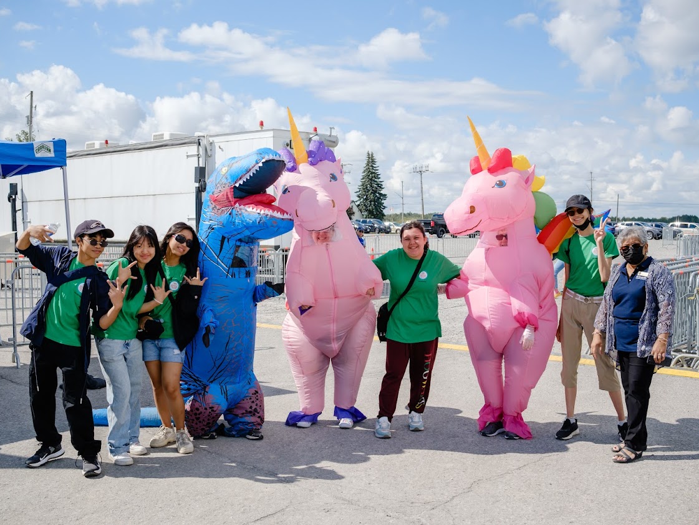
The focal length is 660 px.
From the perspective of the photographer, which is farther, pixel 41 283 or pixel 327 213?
pixel 41 283

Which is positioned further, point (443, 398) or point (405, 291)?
point (443, 398)

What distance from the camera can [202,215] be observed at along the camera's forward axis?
513cm

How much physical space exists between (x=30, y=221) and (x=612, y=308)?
1640 cm

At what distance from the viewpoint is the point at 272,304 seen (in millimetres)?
13153

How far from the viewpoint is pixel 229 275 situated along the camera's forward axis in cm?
491

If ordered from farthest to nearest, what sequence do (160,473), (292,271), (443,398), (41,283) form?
1. (41,283)
2. (443,398)
3. (292,271)
4. (160,473)

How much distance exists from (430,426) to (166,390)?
7.06 ft

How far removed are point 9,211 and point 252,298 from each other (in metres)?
16.3

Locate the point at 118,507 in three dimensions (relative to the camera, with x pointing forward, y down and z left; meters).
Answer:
(3.81, 1.42, 1.34)

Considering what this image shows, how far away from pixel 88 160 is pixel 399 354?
13.2 meters

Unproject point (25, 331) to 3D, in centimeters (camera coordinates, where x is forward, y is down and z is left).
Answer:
(426, 44, 210)

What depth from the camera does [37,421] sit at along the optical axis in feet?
14.5

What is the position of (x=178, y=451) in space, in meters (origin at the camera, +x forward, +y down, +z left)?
(4.79, 1.38, 1.25)

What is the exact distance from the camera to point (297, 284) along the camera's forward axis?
16.8 ft

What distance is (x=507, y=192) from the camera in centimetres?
505

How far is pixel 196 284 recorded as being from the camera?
187 inches

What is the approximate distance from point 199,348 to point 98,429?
131 cm

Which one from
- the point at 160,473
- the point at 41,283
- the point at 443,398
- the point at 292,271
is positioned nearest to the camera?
the point at 160,473

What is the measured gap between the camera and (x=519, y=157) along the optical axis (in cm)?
547

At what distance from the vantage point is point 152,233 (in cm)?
455

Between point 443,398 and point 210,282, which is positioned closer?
point 210,282

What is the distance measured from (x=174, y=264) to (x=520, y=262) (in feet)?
8.58
